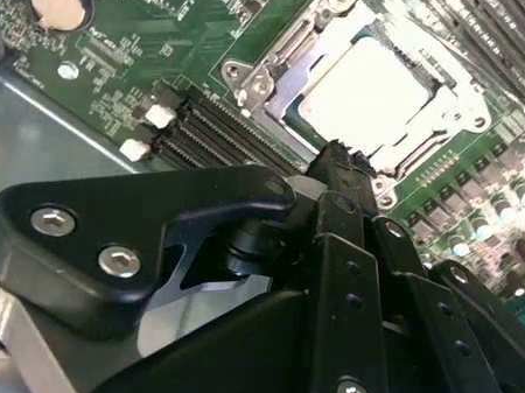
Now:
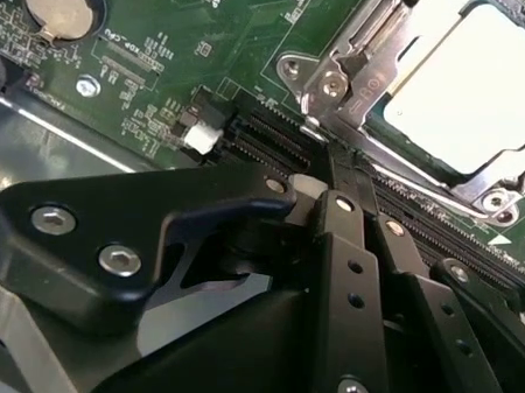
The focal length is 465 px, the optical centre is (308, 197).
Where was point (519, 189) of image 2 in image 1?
[395, 177]
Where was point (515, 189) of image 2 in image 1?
[392, 177]
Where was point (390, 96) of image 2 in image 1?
[303, 96]
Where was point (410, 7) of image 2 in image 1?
[318, 34]
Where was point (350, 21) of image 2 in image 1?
[277, 40]
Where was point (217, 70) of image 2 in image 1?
[175, 68]
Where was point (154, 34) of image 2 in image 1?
[129, 35]
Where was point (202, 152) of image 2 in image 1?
[159, 126]
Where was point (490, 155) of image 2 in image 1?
[374, 148]
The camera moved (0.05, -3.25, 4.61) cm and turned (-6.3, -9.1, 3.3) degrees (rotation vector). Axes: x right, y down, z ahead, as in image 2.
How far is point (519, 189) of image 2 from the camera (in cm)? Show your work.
In image 1: (395, 177)
Lens distortion: small
With the camera's turn undone = (395, 177) rotated by (6.3, 9.1, -3.3) degrees = (473, 116)
Parallax in y = 116 − 189 = -73 px
Pixels from centre = 116 − 197 = -81 px
Depth = (focal length × move down − pixels from centre × move ahead) / parallax = (465 × (-3.25) − (-81) × 4.61) / (-73) = (-1511.25 − (-373.41)) / (-73) = -1137.84 / (-73) = 15.6 cm
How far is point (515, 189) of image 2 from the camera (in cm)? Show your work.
In image 1: (392, 177)
Lens distortion: small
With the camera's turn undone = (392, 177) rotated by (6.3, 9.1, -3.3) degrees = (470, 116)
Parallax in y = 116 − 189 = -73 px
Pixels from centre = 116 − 197 = -81 px
Depth = (focal length × move down − pixels from centre × move ahead) / parallax = (465 × (-3.25) − (-81) × 4.61) / (-73) = (-1511.25 − (-373.41)) / (-73) = -1137.84 / (-73) = 15.6 cm
